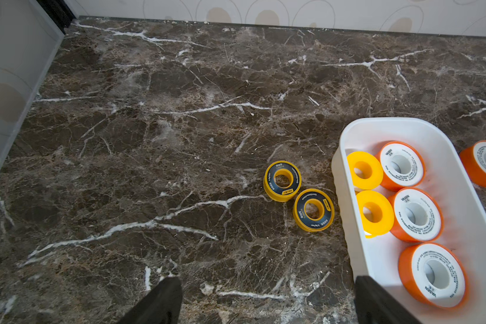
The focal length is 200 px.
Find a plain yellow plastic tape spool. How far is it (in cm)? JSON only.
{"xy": [361, 161], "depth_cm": 29.8}
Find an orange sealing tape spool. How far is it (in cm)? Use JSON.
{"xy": [430, 270], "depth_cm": 26.7}
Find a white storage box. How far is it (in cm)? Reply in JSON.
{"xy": [485, 317], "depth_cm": 21.5}
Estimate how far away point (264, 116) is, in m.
0.350
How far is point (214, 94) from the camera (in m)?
0.359
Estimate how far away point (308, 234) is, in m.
0.280
